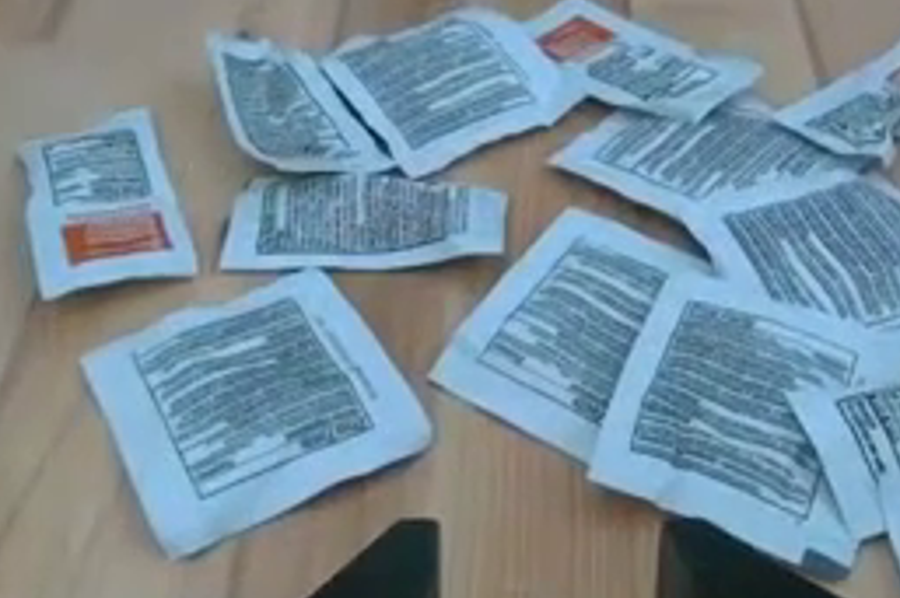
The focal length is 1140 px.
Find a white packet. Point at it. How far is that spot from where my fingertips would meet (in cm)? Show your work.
Where the fingertips would meet: at (557, 578), depth ≈ 11.0 cm
White packet: at (253, 400), depth ≈ 21.5 cm
Forward = object depth − fingertip depth = 21.5 − 11.0 = 10.5 cm
Right of the fingertips ≈ -4.8 cm
Down from the fingertips ≈ -1.5 cm
Straight-line distance = √(forward² + right² + down²) = √(10.5² + (-4.8)² + (-1.5)²) = 11.6 cm
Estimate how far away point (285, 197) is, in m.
0.26
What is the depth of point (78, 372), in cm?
22.6
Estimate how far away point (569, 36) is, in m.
0.29
